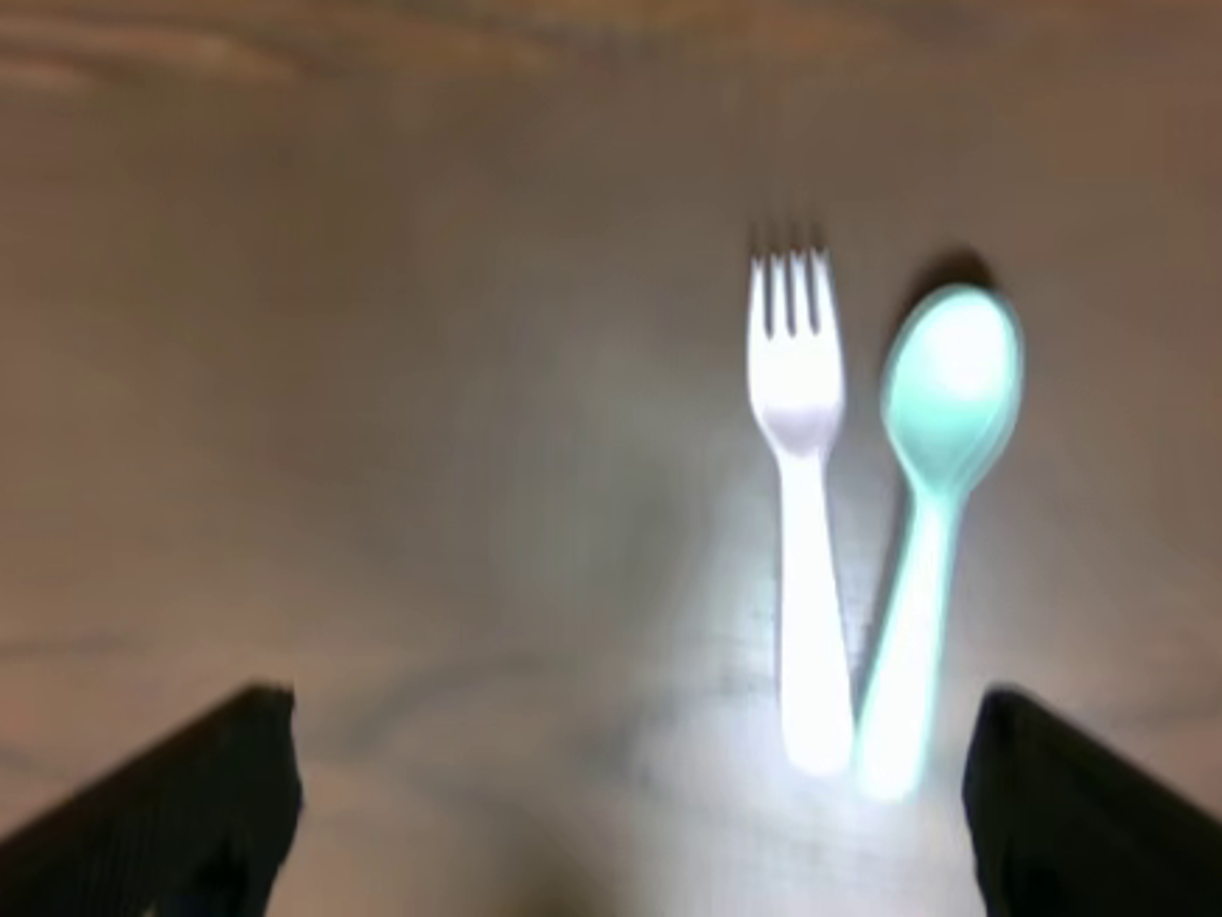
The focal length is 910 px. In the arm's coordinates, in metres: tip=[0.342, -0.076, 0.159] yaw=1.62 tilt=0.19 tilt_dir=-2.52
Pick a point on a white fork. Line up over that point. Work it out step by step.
White fork: pixel (794, 396)
Where the gripper would land: (677, 360)
Error right in the image ≈ 0.034 m
Error up in the image ≈ -0.010 m
Image right, in the arm's axes = (cos(yaw), sin(yaw)) = (cos(1.62), sin(1.62)) = (-0.049, 0.999)
Image up, in the arm's axes = (-sin(yaw), cos(yaw)) = (-0.999, -0.049)
Move = error right × image right + error up × image up = 0.034 × (-0.049, 0.999) + (-0.010) × (-0.999, -0.049) = (0.008, 0.034) m
Goal = tip + move = (0.342, -0.076) + (0.008, 0.034) = (0.350, -0.042) m
Distance to move = √(0.008² + 0.034²) = 0.035 m
Lined up before the move (within 0.02 m)? 0.035 ≥ 0.02, so no
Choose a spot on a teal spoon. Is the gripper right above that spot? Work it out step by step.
Teal spoon: pixel (951, 402)
Where the gripper would land: (677, 360)
Error right in the image ≈ 0.075 m
Error up in the image ≈ -0.008 m
Image right, in the arm's axes = (cos(yaw), sin(yaw)) = (cos(1.62), sin(1.62)) = (-0.049, 0.999)
Image up, in the arm's axes = (-sin(yaw), cos(yaw)) = (-0.999, -0.049)
Move = error right × image right + error up × image up = 0.075 × (-0.049, 0.999) + (-0.008) × (-0.999, -0.049) = (0.004, 0.075) m
Goal = tip + move = (0.342, -0.076) + (0.004, 0.075) = (0.346, -0.001) m
Distance to move = √(0.004² + 0.075²) = 0.075 m
Lined up (within 0.02 m)? 0.075 ≥ 0.02, so no
